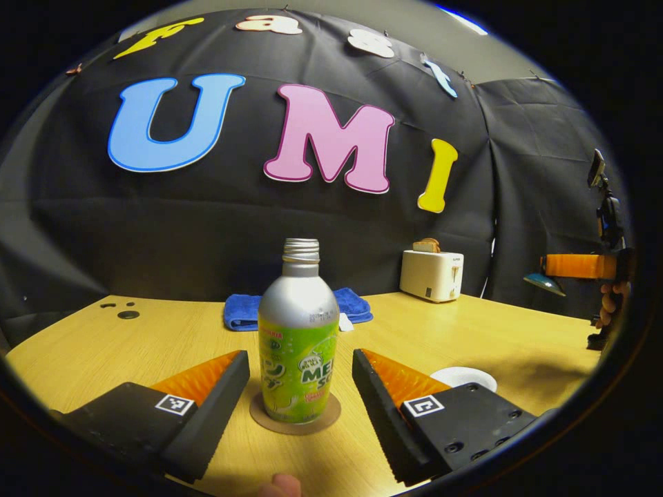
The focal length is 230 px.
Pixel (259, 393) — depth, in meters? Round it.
0.18 meters
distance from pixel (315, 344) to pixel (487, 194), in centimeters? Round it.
106 centimeters
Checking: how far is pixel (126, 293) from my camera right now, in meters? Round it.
0.36 meters
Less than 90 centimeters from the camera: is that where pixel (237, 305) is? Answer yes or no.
Yes
